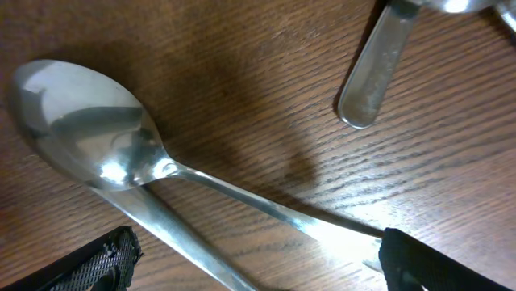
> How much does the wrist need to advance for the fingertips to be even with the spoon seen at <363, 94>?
0.040 m
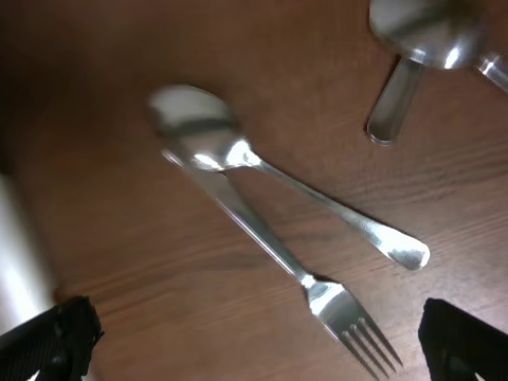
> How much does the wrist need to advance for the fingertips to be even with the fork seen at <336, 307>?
0.093 m
